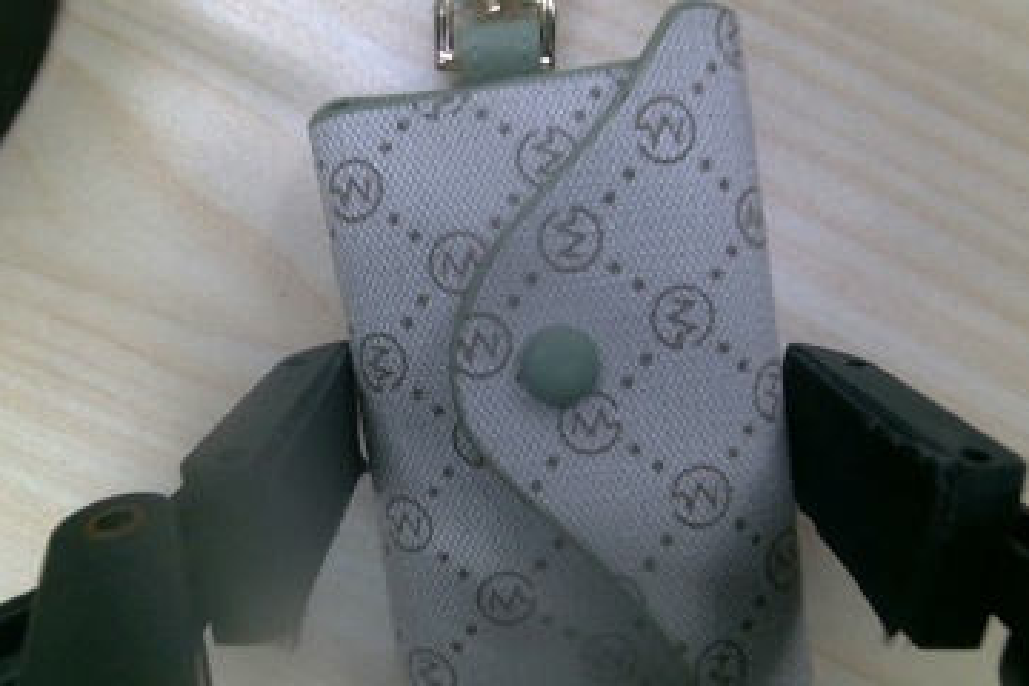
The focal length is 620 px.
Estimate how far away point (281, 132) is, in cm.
10.5
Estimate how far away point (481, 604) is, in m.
0.092
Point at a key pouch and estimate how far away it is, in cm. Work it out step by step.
Pixel: (564, 387)
Edge pixels: (363, 392), (774, 338)
Span in pixels = sqrt((774 - 363)^2 + (392 - 338)^2) = 415 px
Actual span ≈ 5.8 cm
Depth = focal length * actual span / span in pixels = 620 * 5.8 / 415 = 8.7 cm
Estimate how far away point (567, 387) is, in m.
0.080
